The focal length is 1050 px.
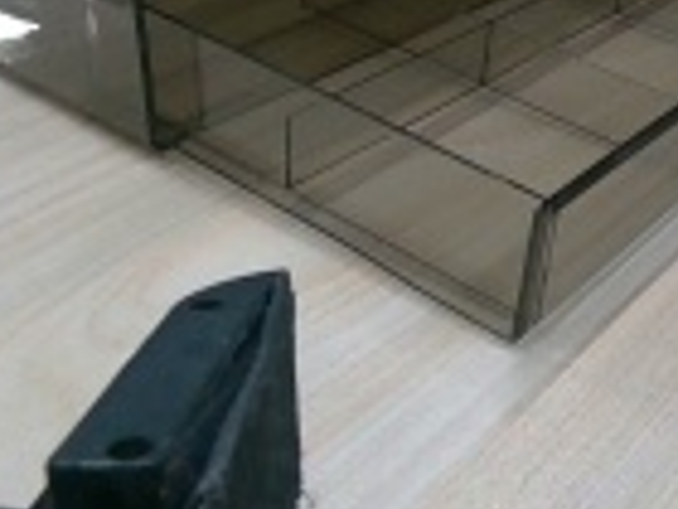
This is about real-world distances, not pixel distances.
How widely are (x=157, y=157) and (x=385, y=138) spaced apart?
0.069 m

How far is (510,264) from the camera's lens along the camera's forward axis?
19.1 cm

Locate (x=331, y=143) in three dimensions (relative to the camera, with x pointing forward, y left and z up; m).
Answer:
(0.213, 0.001, 0.022)

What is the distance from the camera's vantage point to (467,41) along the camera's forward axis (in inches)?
11.83

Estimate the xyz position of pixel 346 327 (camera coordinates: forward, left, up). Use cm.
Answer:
(20.1, -0.2, -1.4)

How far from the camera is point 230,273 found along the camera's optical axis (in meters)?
0.215

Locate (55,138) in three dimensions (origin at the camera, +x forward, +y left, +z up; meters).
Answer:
(0.259, 0.065, 0.027)

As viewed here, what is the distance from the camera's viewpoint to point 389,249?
0.215m

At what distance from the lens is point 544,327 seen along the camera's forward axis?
200 mm

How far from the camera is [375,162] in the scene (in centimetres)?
20.6

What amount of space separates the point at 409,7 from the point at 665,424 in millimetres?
161

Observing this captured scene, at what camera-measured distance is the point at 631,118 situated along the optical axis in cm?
26.8

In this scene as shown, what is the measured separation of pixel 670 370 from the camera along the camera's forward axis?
0.622 ft

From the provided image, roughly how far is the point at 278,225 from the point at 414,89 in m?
0.069

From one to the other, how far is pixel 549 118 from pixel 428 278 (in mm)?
80

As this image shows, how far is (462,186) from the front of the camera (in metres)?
0.193
